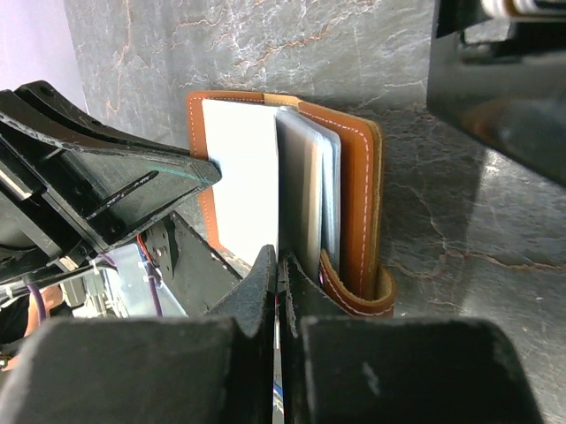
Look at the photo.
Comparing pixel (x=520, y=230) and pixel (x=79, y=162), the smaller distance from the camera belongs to pixel (x=520, y=230).
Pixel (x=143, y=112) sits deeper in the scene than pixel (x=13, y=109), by 14.7 cm.
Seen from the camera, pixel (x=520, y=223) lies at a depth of 9.6 cm.
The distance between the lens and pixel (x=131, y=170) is 19.9 cm.
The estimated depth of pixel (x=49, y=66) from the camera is 53.3 cm.
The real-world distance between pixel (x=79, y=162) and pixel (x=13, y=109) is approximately 3.8 cm.
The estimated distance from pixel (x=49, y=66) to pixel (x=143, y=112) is 34.0 cm.
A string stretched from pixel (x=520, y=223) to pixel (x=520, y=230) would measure 0.2 cm.
